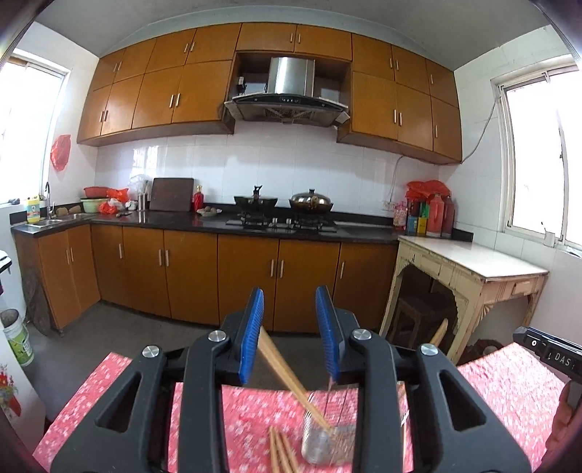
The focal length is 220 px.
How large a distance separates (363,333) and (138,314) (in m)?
1.909

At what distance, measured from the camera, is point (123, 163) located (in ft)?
5.590

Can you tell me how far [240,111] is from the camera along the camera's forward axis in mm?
1463

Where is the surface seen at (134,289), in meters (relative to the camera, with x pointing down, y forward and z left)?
(0.397, 1.358, 1.170)

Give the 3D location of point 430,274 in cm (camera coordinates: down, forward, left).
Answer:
(18.8, 95.8, -69.7)

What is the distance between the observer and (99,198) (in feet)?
4.873

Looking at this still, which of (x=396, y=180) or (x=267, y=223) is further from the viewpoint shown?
(x=396, y=180)

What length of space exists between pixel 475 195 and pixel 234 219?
194.3 centimetres

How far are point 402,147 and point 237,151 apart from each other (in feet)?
4.500

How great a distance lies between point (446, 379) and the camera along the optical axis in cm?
5.0

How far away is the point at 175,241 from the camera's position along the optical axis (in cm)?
130.0

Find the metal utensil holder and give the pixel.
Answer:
(322,442)

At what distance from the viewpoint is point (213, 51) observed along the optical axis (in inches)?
48.20

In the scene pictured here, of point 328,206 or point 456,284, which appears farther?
point 328,206

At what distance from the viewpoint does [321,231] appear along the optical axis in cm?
144.6

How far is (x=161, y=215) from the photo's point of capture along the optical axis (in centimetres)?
153.4

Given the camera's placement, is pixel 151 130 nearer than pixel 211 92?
No

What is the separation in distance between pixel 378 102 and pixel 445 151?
71.1 cm
